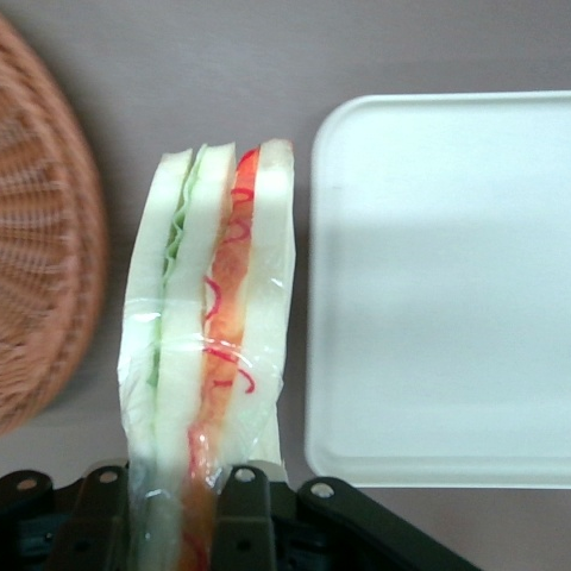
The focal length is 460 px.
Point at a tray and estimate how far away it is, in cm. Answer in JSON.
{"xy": [469, 299], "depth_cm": 30.2}
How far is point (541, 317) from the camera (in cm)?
30.4
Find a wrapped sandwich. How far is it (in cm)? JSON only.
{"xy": [213, 345], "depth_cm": 12.4}
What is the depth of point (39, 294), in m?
0.299
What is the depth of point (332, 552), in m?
0.104
